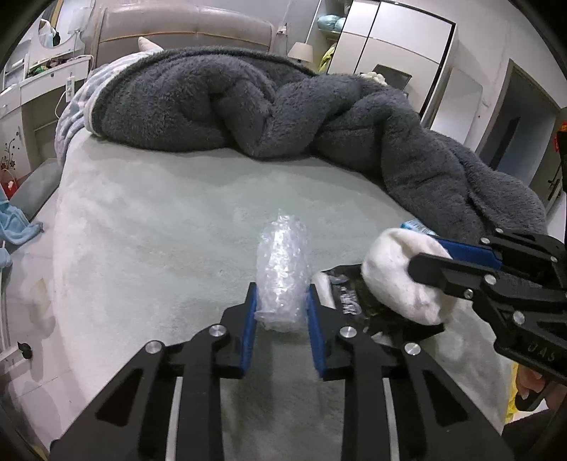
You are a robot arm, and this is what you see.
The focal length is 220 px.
the depth at point [403, 67]? Tell me briefly.

Looks like 1295 mm.

Please report the distance between the lens and point [153, 197]. Tell me briefly.

Somewhere near 186 mm.

Point [274, 48] or point [348, 344], farther from camera? Answer in a sentence.

Point [274, 48] is more distant.

Checking: how far is point [454, 269] from my camera right now? Tell me briefly.

Roughly 87 mm from the viewpoint.

Estimate the camera's range to point [298, 232]. Tell me briefly.

Roughly 123 mm from the viewpoint.

Please estimate how far point [454, 269] lies from point [153, 197]. Tell me briefly.

Around 244 mm.

What's the distance from my viewpoint to point [391, 257]? Tell me briefly.

117 mm from the camera.

